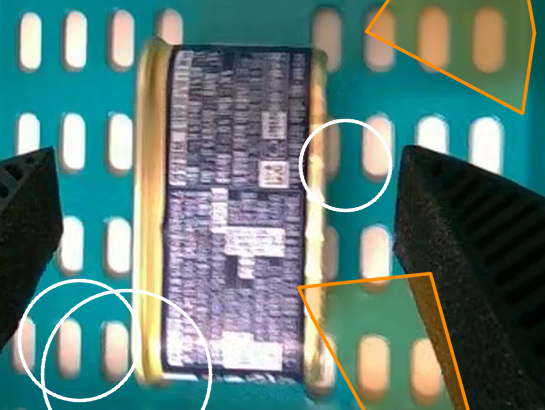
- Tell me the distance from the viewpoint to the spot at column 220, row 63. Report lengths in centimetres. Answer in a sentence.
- That's 16.5 cm.
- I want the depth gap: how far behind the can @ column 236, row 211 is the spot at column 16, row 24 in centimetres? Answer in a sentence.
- That's about 5.9 cm.
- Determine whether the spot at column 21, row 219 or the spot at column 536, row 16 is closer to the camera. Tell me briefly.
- The spot at column 21, row 219, I think.
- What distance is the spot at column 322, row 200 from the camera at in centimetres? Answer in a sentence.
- I'd say 16.6 cm.
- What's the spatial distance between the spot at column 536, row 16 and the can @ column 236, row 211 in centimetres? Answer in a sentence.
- That's roughly 12.1 cm.
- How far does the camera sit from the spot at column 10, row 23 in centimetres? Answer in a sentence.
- I'd say 22.3 cm.
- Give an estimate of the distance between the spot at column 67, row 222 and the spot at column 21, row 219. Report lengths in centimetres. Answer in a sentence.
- My estimate is 11.4 cm.
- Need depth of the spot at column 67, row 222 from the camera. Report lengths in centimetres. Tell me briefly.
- Looks like 22.7 cm.
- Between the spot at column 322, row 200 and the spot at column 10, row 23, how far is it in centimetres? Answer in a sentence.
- It's about 14.0 cm.
